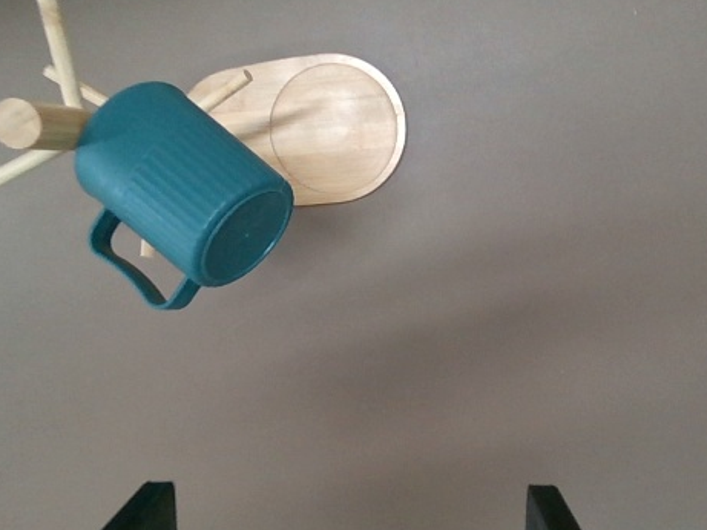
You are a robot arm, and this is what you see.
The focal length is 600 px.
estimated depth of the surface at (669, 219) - 550 mm
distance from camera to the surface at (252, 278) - 599 mm
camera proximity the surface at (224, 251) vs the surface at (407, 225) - the surface at (224, 251)
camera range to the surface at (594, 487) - 605 mm
